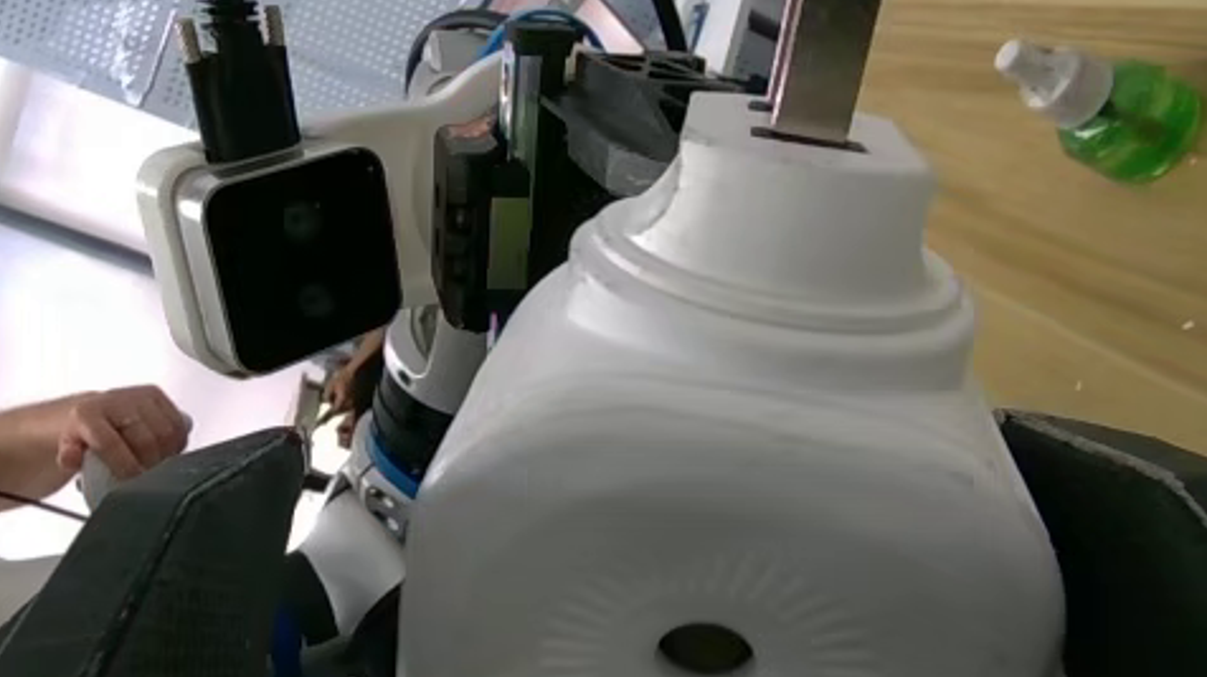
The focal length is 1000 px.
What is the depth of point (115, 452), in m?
0.803
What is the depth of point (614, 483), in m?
0.077
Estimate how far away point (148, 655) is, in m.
0.066
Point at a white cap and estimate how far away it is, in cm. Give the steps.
Position in the image: (1066, 84)
Edges: (1001, 53), (1105, 105)
Apparent size = sqrt((1105 - 1001)^2 + (105 - 53)^2) = 116 px
True size ≈ 4.4 cm
Depth = focal length * true size / apparent size = 1000 * 4.4 / 116 = 37.9 cm
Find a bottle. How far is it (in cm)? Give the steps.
Position in the image: (1129, 120)
Edges: (1085, 164), (1103, 62)
Apparent size = sqrt((1103 - 1085)^2 + (164 - 62)^2) = 104 px
True size ≈ 3.9 cm
Depth = focal length * true size / apparent size = 1000 * 3.9 / 104 = 37.5 cm
